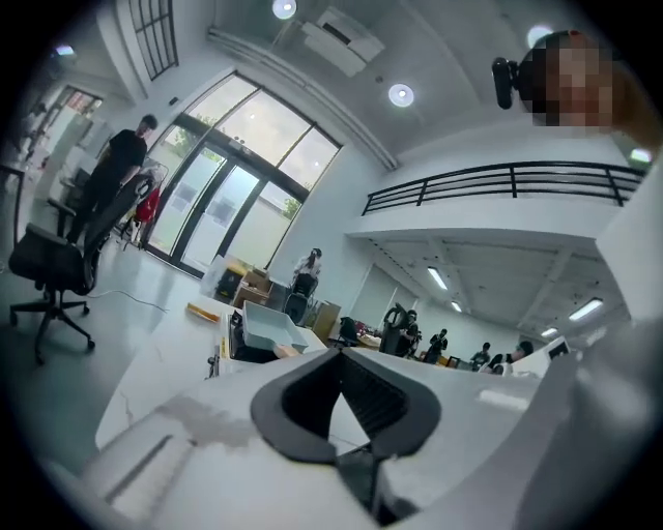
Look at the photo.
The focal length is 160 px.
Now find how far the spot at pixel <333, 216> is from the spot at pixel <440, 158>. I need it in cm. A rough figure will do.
256

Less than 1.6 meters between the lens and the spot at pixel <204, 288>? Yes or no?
no

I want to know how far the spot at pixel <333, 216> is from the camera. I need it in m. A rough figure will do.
3.39

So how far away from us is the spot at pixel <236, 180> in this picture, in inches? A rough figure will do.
99

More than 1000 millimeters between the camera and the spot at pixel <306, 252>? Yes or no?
yes

